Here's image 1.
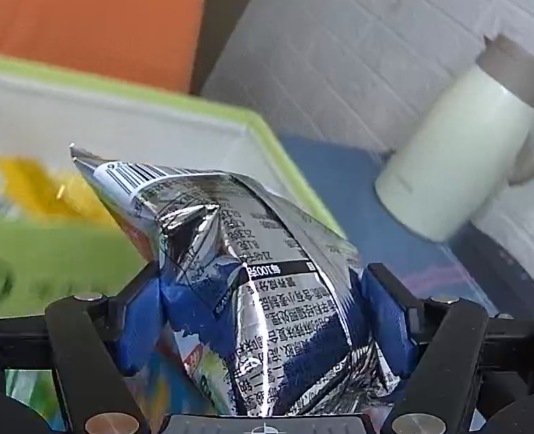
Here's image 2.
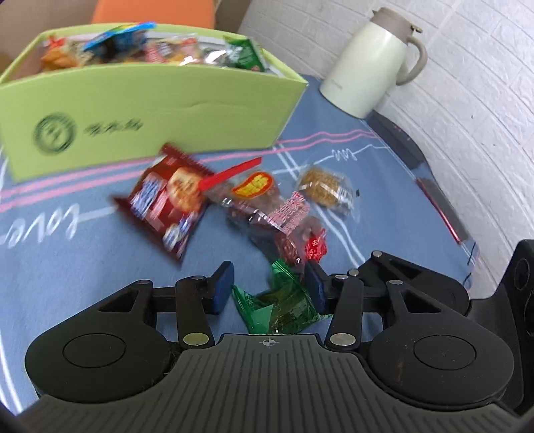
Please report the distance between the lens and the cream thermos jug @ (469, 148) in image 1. approximately 57.1 centimetres
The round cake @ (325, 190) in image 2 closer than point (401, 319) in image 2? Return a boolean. false
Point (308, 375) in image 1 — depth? approximately 11.6 centimetres
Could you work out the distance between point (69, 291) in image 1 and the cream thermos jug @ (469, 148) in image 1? approximately 47.1 centimetres
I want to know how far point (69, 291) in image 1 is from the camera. approximately 27.0 centimetres
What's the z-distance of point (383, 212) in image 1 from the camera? approximately 63.0 centimetres
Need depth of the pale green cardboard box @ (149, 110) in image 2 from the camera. approximately 16.3 centimetres
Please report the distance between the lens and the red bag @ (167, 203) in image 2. approximately 15.4 centimetres
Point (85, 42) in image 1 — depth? approximately 69.2 centimetres
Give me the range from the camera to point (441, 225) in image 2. approximately 36.1 centimetres
